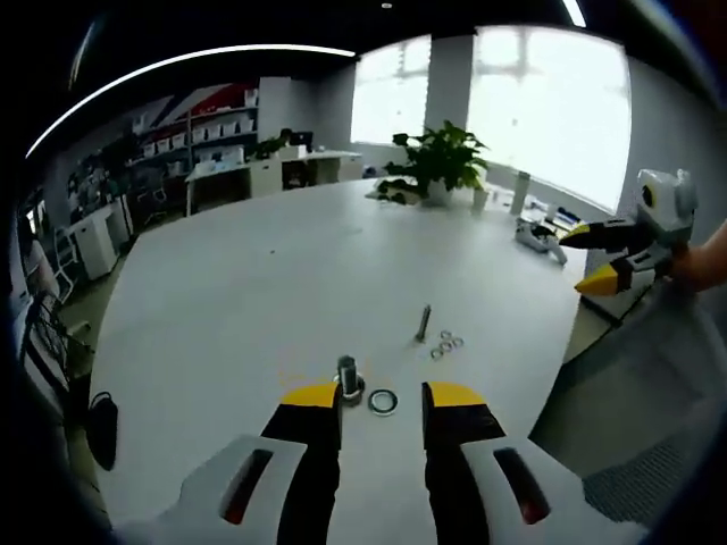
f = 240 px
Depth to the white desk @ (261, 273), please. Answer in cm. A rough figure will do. 45 cm
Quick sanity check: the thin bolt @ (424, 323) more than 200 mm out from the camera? yes
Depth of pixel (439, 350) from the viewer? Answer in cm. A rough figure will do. 32 cm
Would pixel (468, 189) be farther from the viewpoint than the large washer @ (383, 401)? yes
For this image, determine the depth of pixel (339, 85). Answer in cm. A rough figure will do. 358 cm
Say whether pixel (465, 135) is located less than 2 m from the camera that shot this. yes
